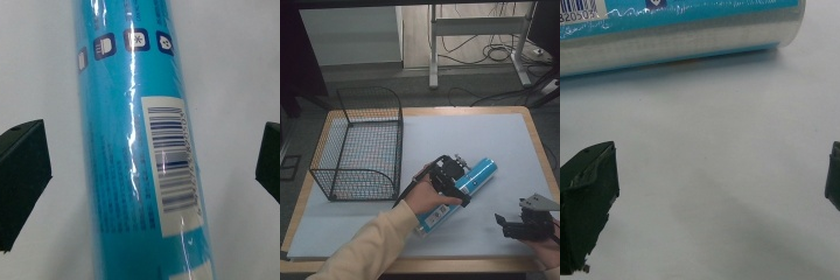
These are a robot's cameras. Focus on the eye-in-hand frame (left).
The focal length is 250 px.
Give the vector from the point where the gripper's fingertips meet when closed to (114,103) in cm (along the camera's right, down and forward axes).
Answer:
(-2.0, -1.8, 0.2)

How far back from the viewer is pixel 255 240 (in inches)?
6.26

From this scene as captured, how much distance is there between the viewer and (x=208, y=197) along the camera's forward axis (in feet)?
0.53

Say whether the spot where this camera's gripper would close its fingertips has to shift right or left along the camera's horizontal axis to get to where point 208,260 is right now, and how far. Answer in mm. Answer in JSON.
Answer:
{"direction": "right", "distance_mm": 22}

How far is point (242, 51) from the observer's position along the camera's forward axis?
0.604 ft

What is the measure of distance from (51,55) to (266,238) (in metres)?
0.19

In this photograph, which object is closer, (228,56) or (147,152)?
(147,152)

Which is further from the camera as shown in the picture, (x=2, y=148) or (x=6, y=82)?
(x=6, y=82)

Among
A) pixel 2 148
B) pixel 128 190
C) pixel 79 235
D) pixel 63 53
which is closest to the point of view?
pixel 2 148

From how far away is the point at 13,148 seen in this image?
0.247ft

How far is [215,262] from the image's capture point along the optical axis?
15.5 centimetres

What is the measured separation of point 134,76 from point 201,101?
74mm

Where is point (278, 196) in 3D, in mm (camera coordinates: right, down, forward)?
(49, 20, 89)

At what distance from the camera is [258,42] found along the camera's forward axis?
18.7 centimetres

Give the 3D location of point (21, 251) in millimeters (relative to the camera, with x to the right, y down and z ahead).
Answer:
(-71, 67, 149)

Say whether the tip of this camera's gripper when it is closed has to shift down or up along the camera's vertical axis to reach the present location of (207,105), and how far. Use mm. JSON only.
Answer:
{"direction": "up", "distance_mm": 26}

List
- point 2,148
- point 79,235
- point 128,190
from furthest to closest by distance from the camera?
point 79,235 → point 128,190 → point 2,148

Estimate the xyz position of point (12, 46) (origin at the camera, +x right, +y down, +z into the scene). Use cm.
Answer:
(-8.9, -6.5, 17.4)

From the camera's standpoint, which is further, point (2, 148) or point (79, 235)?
point (79, 235)

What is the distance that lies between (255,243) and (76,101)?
0.483ft

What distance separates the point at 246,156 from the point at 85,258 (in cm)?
12.1

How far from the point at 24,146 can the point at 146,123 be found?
5.1 centimetres

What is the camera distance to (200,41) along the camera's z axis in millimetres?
183

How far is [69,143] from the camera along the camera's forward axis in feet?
0.54

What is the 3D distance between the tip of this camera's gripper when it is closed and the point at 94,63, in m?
0.05

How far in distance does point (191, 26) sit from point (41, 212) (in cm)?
16.5

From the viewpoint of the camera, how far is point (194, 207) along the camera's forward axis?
0.11 meters
